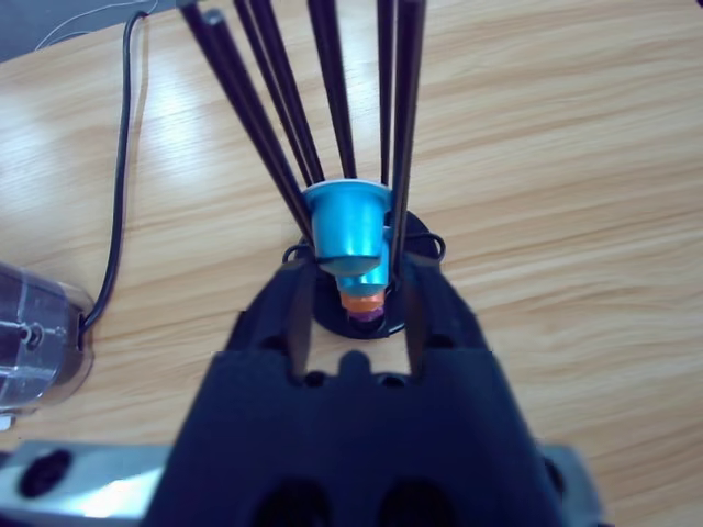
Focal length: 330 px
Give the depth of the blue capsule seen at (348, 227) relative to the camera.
About 0.110 metres.
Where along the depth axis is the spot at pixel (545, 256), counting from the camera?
About 0.244 metres.
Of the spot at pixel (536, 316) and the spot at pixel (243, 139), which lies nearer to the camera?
The spot at pixel (536, 316).
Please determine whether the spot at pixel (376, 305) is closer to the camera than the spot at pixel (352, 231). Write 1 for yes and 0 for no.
0
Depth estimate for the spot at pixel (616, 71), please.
About 0.290 metres.
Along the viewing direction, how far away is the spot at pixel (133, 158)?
About 0.301 metres.
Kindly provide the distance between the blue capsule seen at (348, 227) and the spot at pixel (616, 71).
About 0.344 metres.
